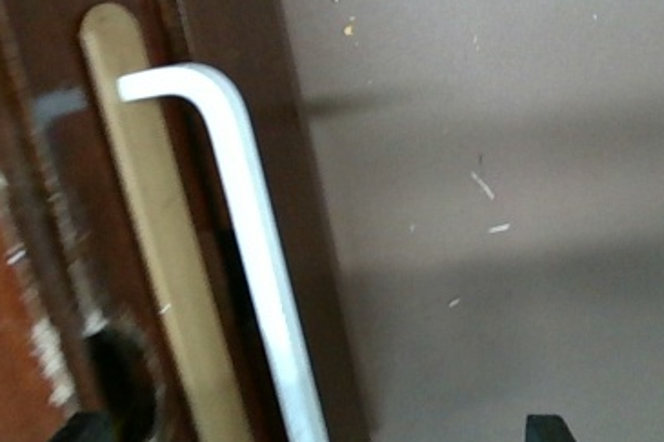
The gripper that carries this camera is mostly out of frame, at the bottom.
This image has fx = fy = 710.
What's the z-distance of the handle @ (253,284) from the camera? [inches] 8
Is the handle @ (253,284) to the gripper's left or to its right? left
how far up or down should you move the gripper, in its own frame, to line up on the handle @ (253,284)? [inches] up: 1
